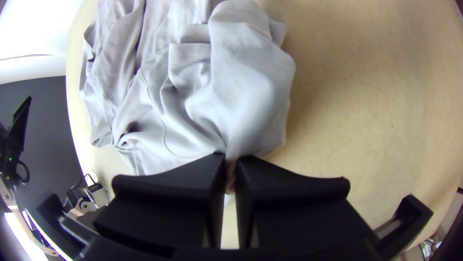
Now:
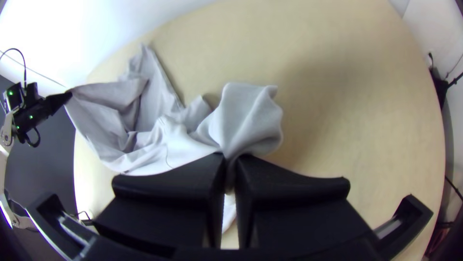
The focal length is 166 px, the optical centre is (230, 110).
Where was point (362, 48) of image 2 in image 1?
out of view
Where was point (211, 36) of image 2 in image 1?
out of view
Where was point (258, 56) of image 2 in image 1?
out of view
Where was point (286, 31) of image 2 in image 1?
out of view
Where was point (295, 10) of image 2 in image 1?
out of view
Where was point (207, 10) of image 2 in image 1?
out of view
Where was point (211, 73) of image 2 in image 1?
out of view
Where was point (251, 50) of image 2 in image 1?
out of view
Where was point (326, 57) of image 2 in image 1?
out of view
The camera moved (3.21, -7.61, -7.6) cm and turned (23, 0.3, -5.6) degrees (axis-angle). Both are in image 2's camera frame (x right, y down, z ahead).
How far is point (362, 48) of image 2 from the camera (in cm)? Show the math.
In image 1: out of view, so can't triangulate
Depth ≈ 20.0 cm
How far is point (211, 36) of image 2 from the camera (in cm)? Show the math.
In image 1: out of view, so can't triangulate
Depth ≈ 32.0 cm
